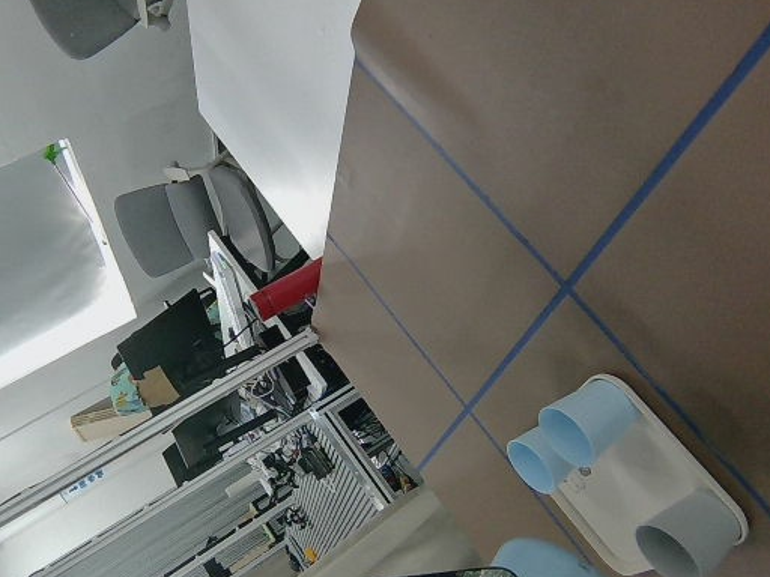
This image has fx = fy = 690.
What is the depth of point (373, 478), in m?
2.05
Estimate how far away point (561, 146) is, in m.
0.66
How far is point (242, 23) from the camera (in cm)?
134.8
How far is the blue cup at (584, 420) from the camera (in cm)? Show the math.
Actual span ≈ 9.5 cm
Edge pixels: (555, 448), (619, 388)
Span in the image = sqrt((619 - 555)^2 + (448 - 388)^2) = 88 px
Distance from the camera = focal length * actual span / span in the image = 690 * 9.5 / 88 = 74.5 cm
